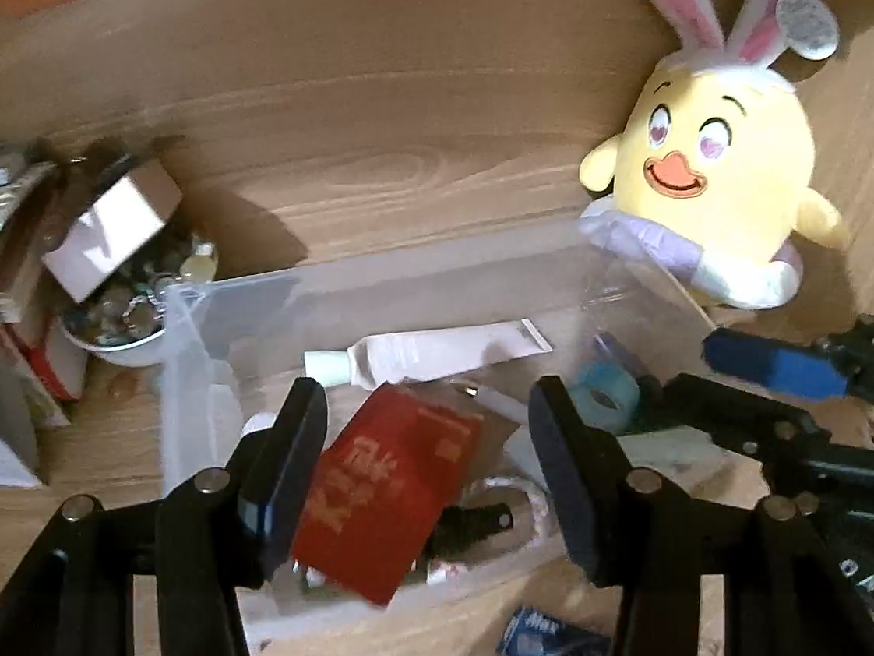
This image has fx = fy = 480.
Q: In the real world, how wide is the white tube near (418, 356)? In cm, please. Just the number.
A: 2.8
Q: In terms of distance to the camera, which is greater: the red packet or the white tube near (418, 356)?
A: white tube
